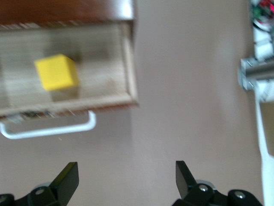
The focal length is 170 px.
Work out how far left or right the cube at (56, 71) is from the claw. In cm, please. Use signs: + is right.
-12
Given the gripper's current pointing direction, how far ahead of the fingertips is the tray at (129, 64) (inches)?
5
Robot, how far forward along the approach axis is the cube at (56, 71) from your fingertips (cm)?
12
